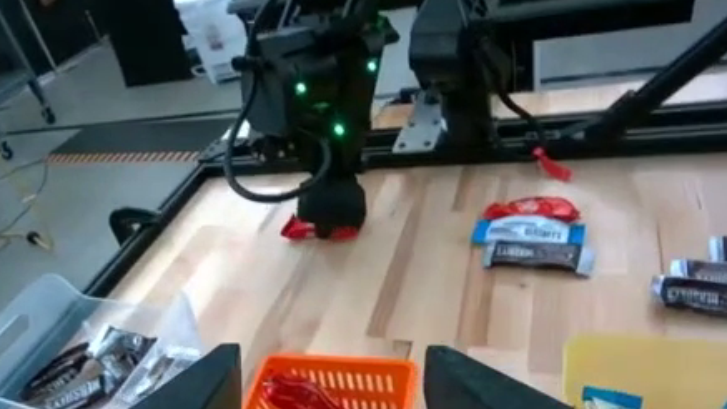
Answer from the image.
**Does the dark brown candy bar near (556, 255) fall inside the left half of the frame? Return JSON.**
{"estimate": "no"}

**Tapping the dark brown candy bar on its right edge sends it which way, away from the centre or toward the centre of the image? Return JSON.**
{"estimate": "toward the centre"}

